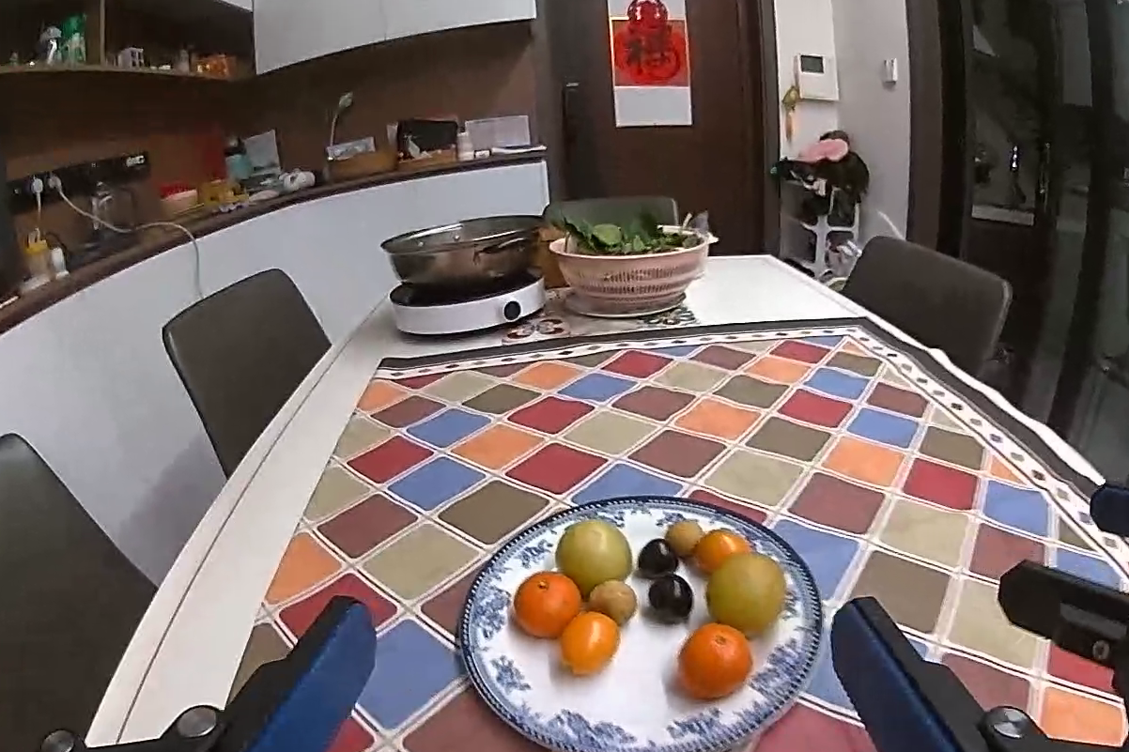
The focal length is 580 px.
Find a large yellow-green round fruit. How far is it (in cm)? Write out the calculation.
Pixel: (591, 550)
Edge pixels: (559, 568), (626, 539)
Size in the image = √((626 - 559)² + (568 - 539)²) = 73 px
True size ≈ 4.5 cm
Distance = focal length · true size / size in the image = 580 · 4.5 / 73 = 35.8 cm
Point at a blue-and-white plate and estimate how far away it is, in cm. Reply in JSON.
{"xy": [622, 715], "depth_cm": 27.6}
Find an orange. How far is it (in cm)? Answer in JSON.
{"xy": [716, 652], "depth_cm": 27.8}
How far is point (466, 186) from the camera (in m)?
1.794
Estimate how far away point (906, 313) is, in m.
0.814
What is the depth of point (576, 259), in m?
0.787
